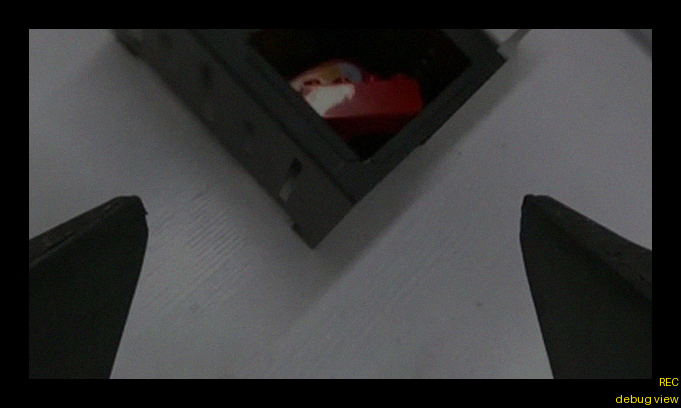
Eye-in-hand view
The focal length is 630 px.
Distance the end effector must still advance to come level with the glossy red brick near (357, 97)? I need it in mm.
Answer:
151 mm
